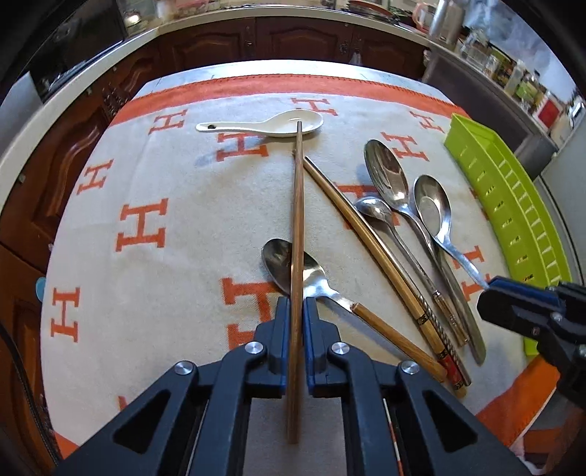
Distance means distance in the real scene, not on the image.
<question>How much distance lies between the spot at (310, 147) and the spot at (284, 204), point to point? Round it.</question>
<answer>Approx. 0.07 m</answer>
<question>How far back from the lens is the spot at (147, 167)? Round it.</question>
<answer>Approx. 0.17 m</answer>
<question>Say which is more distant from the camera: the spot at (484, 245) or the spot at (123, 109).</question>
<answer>The spot at (123, 109)</answer>
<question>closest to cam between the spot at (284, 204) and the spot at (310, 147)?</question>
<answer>The spot at (284, 204)</answer>
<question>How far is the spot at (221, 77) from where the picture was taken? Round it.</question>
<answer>Approx. 0.26 m</answer>
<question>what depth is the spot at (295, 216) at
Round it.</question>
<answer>Approx. 0.15 m</answer>
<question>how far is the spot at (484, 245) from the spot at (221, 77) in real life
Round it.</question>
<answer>Approx. 0.41 m</answer>
